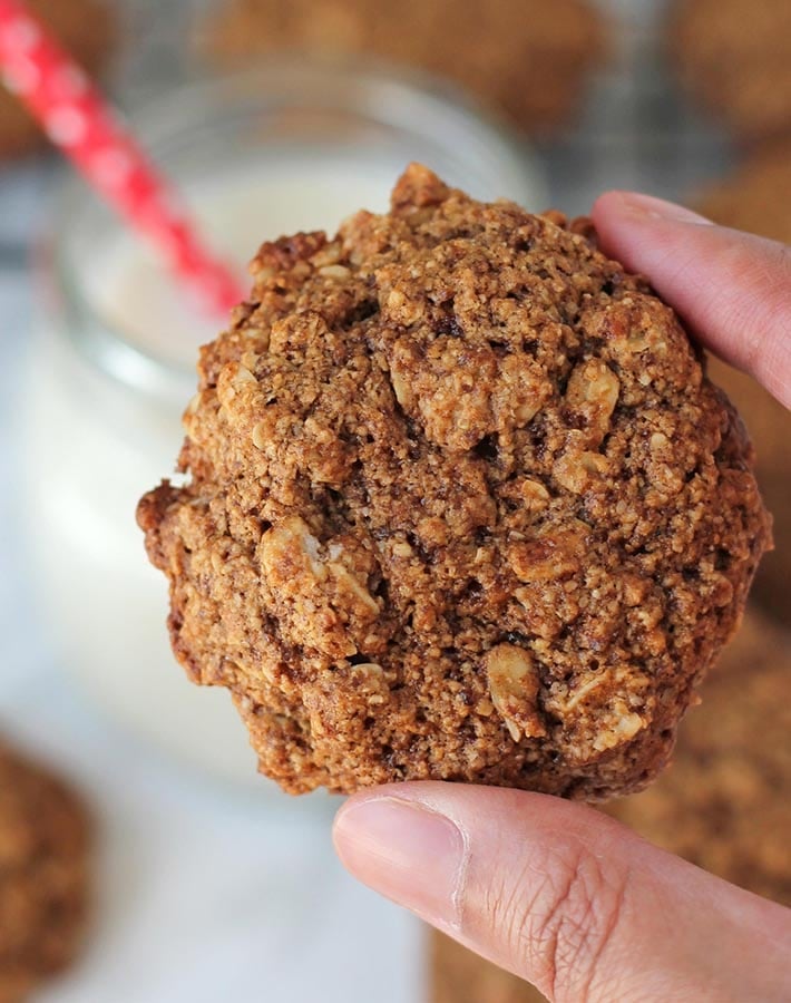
Question: Check: the glass of milk nearer than 60 cm to camera?
Answer: Yes.

Question: The jar rim and point [358, 367]: which one is nearer to the camera?
Answer: Point [358, 367].

Question: what depth is the oatmeal cookie at [455, 508] at
Answer: Approximately 17.8 cm.

